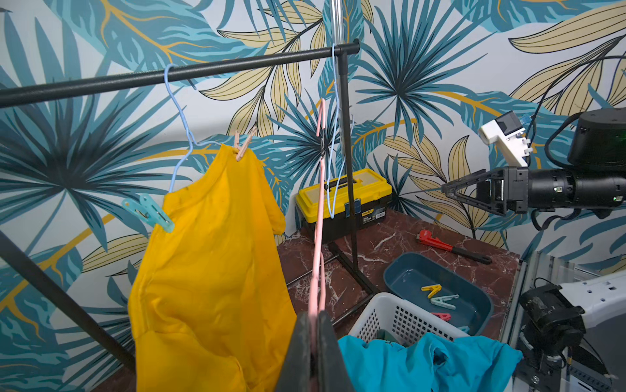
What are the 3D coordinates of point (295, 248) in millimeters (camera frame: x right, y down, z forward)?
(-68, 200, 876)

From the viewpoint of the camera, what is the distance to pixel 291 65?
78.1cm

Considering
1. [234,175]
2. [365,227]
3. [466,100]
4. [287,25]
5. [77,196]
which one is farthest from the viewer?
[365,227]

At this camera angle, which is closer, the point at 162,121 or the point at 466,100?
the point at 162,121

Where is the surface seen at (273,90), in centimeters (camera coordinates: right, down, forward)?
(-13.6, -33.6, 75.6)

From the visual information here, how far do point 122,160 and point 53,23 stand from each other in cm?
25.2

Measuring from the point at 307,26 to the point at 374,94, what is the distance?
0.338 meters

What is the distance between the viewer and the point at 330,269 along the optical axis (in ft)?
2.519

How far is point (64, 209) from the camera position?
0.471 m

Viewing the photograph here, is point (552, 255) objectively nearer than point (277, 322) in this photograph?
No

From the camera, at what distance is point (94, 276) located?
534 mm

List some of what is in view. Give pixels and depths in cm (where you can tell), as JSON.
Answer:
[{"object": "black rail", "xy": [237, 64], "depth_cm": 33.0}, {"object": "red wrench", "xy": [437, 242], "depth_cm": 77.7}, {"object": "pink hanger", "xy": [318, 237]}]

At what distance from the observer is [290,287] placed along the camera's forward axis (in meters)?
0.729

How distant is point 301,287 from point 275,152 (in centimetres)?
45.8

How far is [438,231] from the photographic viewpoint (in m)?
0.841

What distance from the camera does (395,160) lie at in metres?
0.921

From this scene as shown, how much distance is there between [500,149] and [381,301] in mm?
389

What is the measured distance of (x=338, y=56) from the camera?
0.422 m
